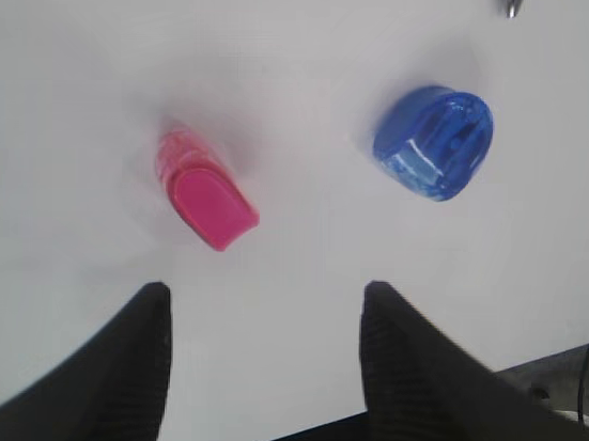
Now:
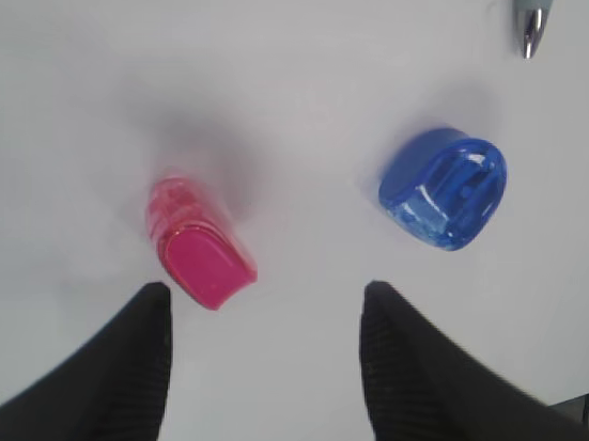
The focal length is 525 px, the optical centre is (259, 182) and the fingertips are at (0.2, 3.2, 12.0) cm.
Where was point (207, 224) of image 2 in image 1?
[212, 166]
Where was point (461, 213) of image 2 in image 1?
[450, 164]
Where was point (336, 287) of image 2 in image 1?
[334, 239]
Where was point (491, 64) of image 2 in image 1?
[477, 23]
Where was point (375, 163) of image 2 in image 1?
[368, 120]
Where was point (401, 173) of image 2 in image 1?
[392, 127]
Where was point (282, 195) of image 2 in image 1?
[282, 149]
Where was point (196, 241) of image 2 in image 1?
[202, 181]
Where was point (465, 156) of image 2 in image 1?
[453, 109]
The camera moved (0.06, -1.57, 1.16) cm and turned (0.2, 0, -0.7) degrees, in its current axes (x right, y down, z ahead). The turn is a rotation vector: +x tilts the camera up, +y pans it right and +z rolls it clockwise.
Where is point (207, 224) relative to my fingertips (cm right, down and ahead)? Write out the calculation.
Same point in image 1: (212, 166)
Lens distortion: small
Corrected for the turn = (212, 166) rotated by (-0.2, 0, 0.7) degrees = (212, 167)
Shift in y = 167 − 224 = -57 px
Pixels from centre = 167 − 182 = -15 px
Depth = (focal length × move down − pixels from centre × move ahead) / shift = (525 × (-1.57) − (-15) × 1.16) / (-57) = (-824.25 − (-17.4)) / (-57) = -806.85 / (-57) = 14.2 cm
Right of the camera = (x − centre x) × depth / focal length = (207 − 259) × 14.2 / 525 = -1.4 cm
Down from the camera = (y − centre y) × depth / focal length = (224 − 182) × 14.2 / 525 = 1.1 cm
From the fingertips = (right, down, depth) − fingertips = (-1.4, 1.1, 14.2) − (0.2, 3.2, 12.0) = (-1.6, -2.1, 2.2) cm
Is that point where the fingertips would close? no
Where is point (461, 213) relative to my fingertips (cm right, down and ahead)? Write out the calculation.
Same point in image 1: (450, 164)
Lens distortion: small
Corrected for the turn = (450, 164) rotated by (-0.2, 0, 0.7) degrees = (450, 168)
Shift in y = 168 − 213 = -45 px
Pixels from centre = 168 − 182 = -14 px
Depth = (focal length × move down − pixels from centre × move ahead) / shift = (525 × (-1.57) − (-14) × 1.16) / (-45) = (-824.25 − (-16.24)) / (-45) = -808.01 / (-45) = 18.0 cm
Right of the camera = (x − centre x) × depth / focal length = (461 − 259) × 18.0 / 525 = 6.9 cm
Down from the camera = (y − centre y) × depth / focal length = (213 − 182) × 18.0 / 525 = 1.1 cm
From the fingertips = (right, down, depth) − fingertips = (6.9, 1.1, 18.0) − (0.2, 3.2, 12.0) = (6.7, -2.1, 6.0) cm
Is that point where the fingertips would close? no
